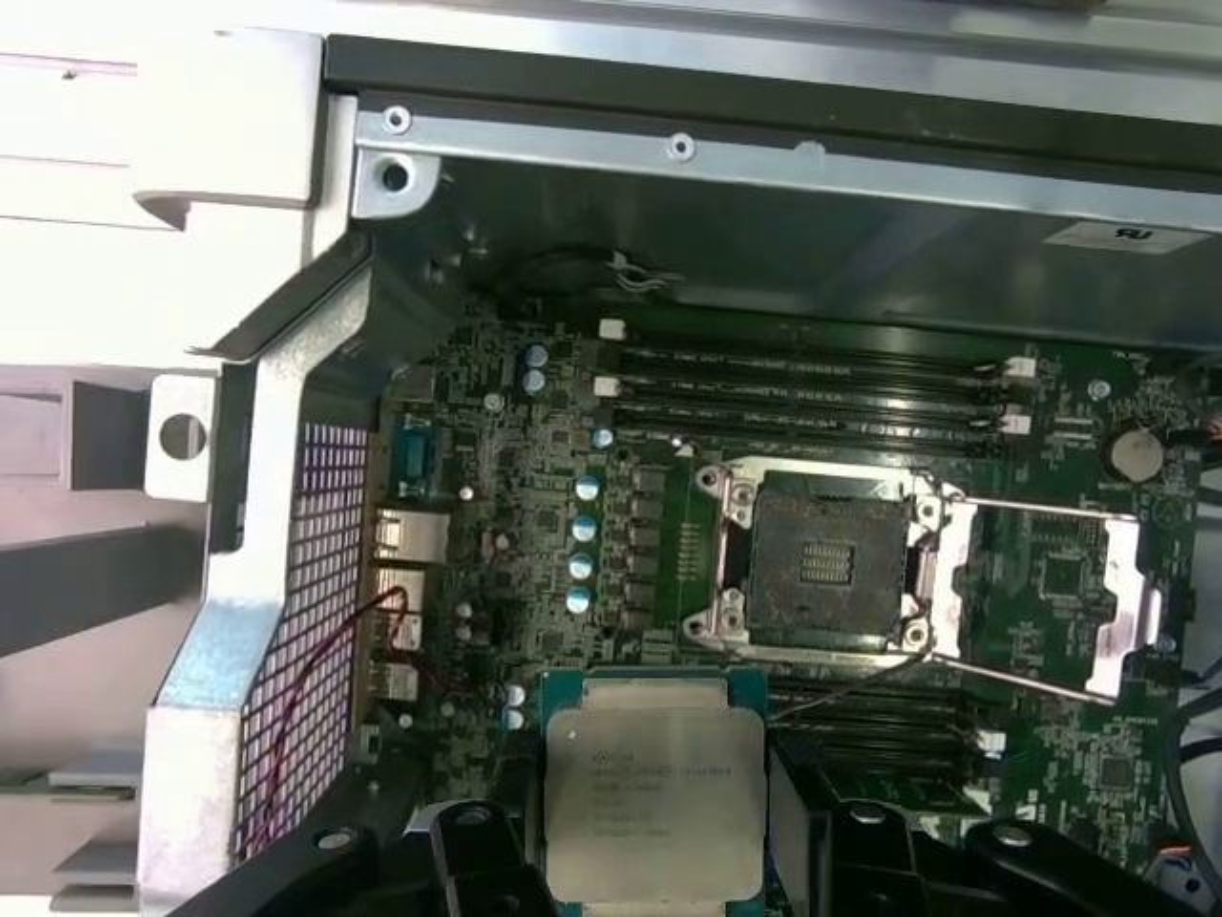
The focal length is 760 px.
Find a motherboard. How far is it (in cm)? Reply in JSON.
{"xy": [821, 505], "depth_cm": 28.3}
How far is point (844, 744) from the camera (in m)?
0.285
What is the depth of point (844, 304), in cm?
26.2
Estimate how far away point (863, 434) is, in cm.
28.3
